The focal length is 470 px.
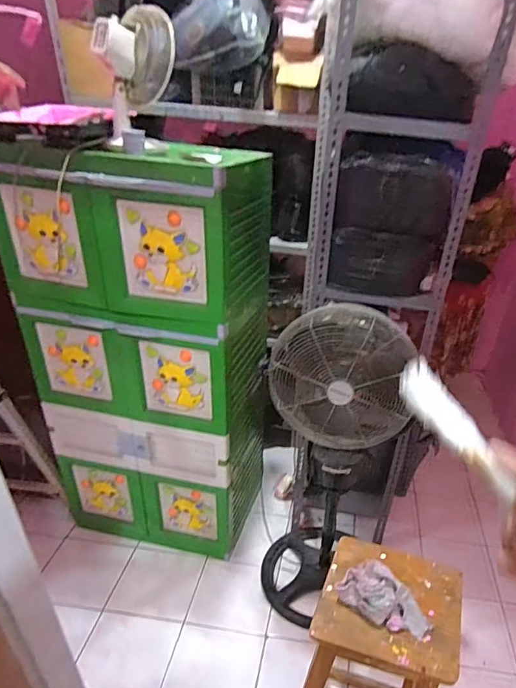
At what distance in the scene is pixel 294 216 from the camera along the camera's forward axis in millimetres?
2228

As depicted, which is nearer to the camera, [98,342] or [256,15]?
[98,342]

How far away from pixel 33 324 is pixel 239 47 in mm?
1206

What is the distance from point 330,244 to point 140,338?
667 mm

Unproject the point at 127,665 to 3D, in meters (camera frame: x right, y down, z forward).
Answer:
(-0.471, 1.157, 1.550)

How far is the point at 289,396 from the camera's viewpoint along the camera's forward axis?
4.787ft

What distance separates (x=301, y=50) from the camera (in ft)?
6.46

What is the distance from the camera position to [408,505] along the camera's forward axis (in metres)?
2.14

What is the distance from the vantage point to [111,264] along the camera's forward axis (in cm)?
147.8

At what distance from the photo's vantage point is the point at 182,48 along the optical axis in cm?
204.8

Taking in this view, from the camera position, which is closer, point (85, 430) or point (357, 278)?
point (357, 278)

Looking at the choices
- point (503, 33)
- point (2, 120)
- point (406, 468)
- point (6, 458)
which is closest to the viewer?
point (503, 33)

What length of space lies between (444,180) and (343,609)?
117.7 cm

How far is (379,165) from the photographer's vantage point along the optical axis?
1.44 m

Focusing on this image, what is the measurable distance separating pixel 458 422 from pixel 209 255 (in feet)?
3.74

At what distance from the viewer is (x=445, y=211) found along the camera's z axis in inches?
56.01

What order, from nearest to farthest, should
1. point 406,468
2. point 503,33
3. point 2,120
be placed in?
point 503,33 < point 2,120 < point 406,468

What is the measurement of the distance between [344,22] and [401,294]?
0.70 meters

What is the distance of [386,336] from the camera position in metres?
1.38

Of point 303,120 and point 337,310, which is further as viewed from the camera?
point 303,120

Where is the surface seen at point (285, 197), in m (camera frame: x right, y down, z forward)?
(0.133, -0.602, 2.216)

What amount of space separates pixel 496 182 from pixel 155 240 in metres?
1.98

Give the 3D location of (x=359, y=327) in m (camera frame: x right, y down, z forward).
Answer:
(0.299, -0.037, 1.377)
